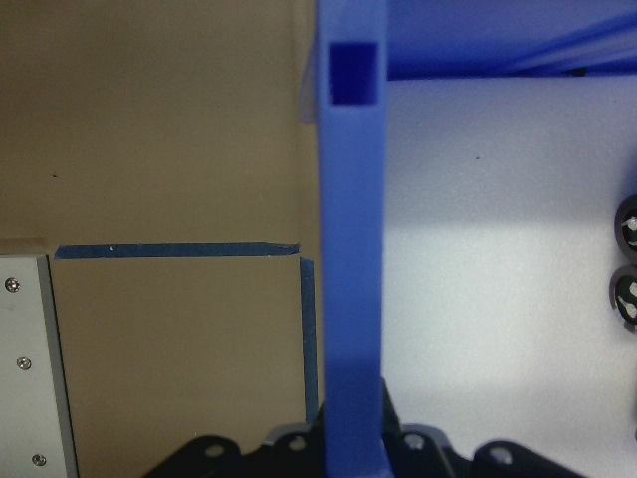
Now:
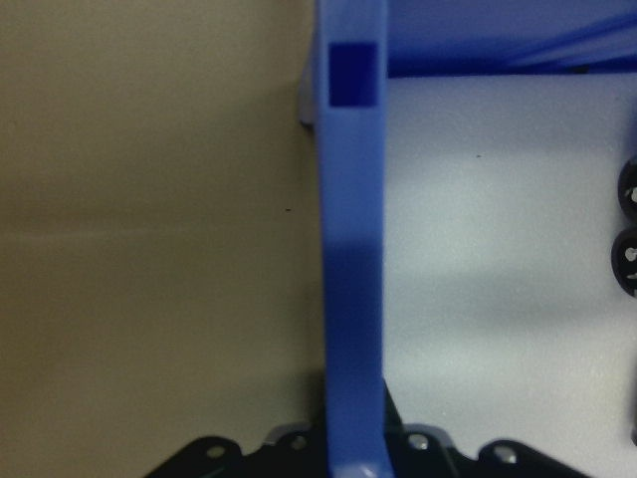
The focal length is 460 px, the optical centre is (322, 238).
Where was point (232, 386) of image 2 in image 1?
[225, 20]
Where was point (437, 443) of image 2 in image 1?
on the gripper
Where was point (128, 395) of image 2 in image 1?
[148, 19]
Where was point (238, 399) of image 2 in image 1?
[230, 32]
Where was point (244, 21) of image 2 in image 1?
out of view
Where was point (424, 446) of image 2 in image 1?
on the gripper
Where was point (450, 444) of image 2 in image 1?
on the gripper
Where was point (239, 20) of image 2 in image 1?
out of view
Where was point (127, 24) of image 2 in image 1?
out of view
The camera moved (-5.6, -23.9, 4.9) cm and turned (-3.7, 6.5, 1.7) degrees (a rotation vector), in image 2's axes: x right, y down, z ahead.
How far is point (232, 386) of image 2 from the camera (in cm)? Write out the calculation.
Match in image 1: (225, 20)
Lens distortion: small
With the camera's turn undone = (225, 20) rotated by (3.7, -6.5, -1.7) degrees = (157, -22)
Shift in y = -22 - 386 = -408 px
Pixels from centre = -22 - 238 = -260 px
Depth = (focal length × move down - pixels from centre × move ahead) / shift = (460 × (-23.9) - (-260) × 4.9) / (-408) = (-10994 - (-1274)) / (-408) = -9720 / (-408) = 23.8 cm
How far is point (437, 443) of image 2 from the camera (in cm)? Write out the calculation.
Match in image 1: it moves with the camera, so can't triangulate
Depth by eye ≈ 11.3 cm
